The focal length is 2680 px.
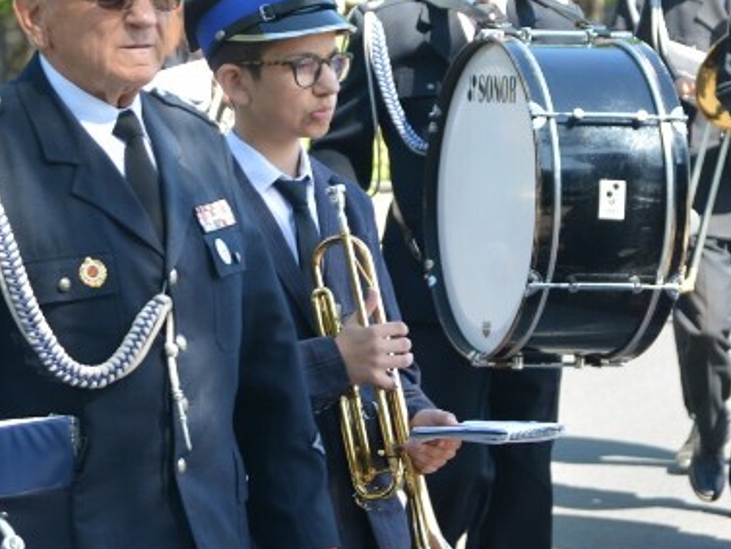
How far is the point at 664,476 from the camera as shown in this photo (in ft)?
36.9

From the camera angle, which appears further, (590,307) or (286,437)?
(590,307)

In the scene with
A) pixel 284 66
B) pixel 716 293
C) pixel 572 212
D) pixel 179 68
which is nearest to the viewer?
pixel 284 66

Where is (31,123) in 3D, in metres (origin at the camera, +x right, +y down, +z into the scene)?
(-0.53, -0.24, 4.26)

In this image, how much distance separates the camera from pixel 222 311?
4363 mm

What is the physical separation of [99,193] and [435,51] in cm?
294

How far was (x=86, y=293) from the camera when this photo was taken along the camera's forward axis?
4.18 m

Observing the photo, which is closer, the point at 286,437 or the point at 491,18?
the point at 286,437

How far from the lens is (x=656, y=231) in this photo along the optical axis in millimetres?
6309

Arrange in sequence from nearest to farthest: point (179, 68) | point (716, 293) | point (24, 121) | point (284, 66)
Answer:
1. point (24, 121)
2. point (284, 66)
3. point (179, 68)
4. point (716, 293)

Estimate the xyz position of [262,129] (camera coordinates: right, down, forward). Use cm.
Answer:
(-20, -28, 524)

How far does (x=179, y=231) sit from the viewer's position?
14.1 ft

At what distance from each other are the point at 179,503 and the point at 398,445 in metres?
1.12

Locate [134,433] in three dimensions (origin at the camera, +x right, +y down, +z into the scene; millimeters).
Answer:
(-362, 249, 4190)

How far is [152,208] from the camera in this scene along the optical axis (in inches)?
170

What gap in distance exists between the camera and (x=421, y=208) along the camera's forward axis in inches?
278

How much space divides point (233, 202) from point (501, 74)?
1.99 meters

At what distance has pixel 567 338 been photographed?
635 cm

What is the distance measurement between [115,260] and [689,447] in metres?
7.31

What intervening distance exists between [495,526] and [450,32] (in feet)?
4.38

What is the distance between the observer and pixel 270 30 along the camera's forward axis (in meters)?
5.24

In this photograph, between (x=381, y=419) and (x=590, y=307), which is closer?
(x=381, y=419)

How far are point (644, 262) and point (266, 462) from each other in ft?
6.44
